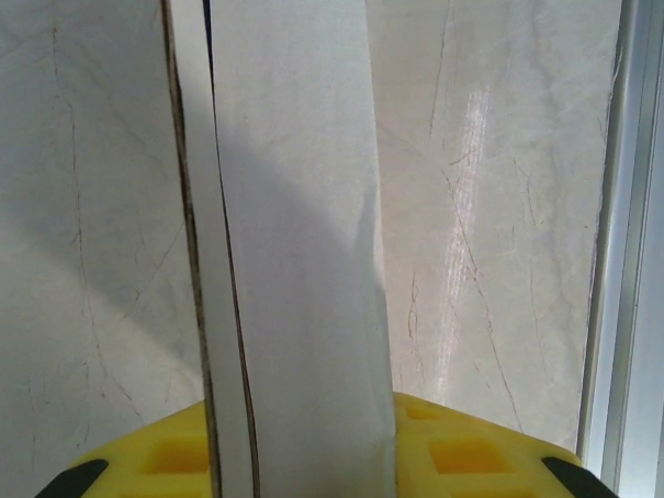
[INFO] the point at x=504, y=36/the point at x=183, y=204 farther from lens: point at x=504, y=36
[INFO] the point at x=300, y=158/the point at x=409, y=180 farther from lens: point at x=409, y=180
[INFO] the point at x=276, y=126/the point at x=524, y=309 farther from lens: point at x=524, y=309
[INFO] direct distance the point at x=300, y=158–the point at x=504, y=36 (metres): 0.204
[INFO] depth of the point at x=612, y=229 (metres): 0.224
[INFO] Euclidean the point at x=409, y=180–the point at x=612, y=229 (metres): 0.110
